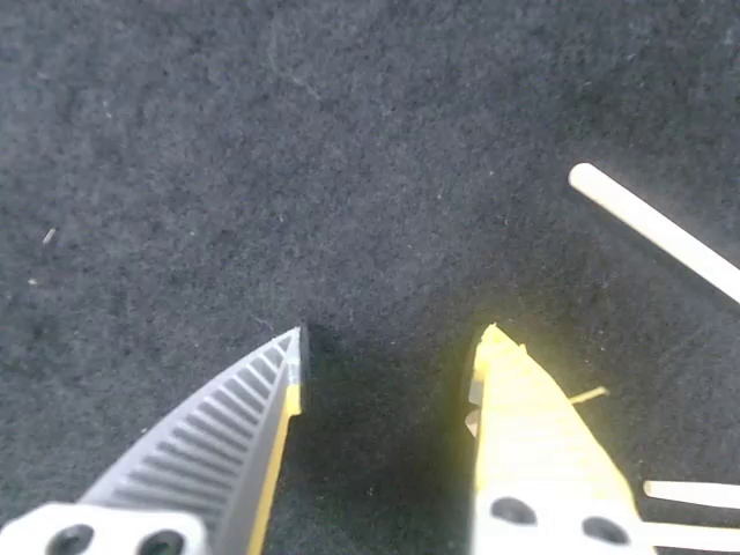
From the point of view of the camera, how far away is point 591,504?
76mm

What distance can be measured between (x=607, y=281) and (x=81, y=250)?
0.124 meters

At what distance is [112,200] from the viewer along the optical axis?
0.388ft

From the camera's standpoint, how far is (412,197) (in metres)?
0.122

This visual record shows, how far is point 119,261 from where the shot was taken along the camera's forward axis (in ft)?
0.397

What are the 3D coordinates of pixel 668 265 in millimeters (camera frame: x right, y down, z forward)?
(76, -1, 130)

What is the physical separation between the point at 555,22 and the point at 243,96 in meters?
0.071

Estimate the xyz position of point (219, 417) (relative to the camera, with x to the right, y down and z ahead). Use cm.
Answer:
(-2.4, 2.5, 9.1)

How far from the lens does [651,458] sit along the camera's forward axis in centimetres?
13.8

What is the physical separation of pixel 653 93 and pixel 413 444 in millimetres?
102

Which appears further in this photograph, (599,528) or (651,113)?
(651,113)

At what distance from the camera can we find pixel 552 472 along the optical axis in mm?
82

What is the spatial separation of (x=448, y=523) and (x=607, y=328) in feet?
0.213

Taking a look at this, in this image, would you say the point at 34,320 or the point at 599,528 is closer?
the point at 599,528

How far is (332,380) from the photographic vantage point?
0.425 feet

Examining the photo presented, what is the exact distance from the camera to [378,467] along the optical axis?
0.135 metres

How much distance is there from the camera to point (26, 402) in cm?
12.6

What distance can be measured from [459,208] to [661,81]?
5.5 centimetres

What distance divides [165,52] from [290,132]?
31 millimetres

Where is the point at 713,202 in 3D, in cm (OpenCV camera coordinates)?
(8.6, -1.6, 12.8)

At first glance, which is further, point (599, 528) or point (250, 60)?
point (250, 60)
